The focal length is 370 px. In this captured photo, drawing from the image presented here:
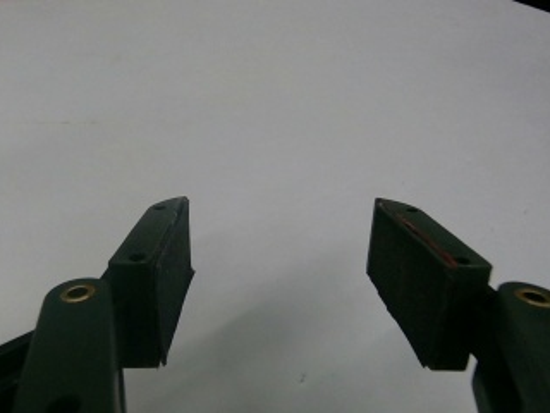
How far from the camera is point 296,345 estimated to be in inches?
4.74

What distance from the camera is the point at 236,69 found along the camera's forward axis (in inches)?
9.22

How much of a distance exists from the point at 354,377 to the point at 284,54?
8.38 inches

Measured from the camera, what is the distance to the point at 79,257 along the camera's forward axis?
128 millimetres

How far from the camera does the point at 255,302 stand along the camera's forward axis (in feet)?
0.42

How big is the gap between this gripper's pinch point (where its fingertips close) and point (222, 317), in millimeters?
36

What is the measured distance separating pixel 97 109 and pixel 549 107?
281 mm

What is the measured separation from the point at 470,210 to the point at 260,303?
0.11m

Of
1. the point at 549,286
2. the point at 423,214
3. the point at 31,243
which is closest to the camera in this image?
the point at 423,214

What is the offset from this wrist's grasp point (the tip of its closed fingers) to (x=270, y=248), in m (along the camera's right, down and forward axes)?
(-0.003, 0.010, 0.031)

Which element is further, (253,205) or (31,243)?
(253,205)

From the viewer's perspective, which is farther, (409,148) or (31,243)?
(409,148)

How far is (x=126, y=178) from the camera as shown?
157 mm

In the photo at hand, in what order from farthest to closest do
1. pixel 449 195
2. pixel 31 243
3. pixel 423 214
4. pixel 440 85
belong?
pixel 440 85 → pixel 449 195 → pixel 31 243 → pixel 423 214

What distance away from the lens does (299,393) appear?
11.1 centimetres

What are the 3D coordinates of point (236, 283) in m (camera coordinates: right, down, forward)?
(-0.014, 0.027, 0.132)

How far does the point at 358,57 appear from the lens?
0.888ft

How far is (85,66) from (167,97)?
60mm

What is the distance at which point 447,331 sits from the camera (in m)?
0.07

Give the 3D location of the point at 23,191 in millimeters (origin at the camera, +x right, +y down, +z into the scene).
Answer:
(-103, -6, 143)

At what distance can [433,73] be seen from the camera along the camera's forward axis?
0.884 ft

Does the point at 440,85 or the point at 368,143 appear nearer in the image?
the point at 368,143

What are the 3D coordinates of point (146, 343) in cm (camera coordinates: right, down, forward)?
(-2.6, 2.7, 7.2)

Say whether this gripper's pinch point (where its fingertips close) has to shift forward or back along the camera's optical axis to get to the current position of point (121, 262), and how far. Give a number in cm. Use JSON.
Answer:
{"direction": "back", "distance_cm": 4.4}

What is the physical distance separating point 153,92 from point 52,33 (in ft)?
0.33

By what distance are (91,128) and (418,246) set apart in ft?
0.53

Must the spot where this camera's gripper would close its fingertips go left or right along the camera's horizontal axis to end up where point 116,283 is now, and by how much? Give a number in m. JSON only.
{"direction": "left", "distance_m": 0.031}
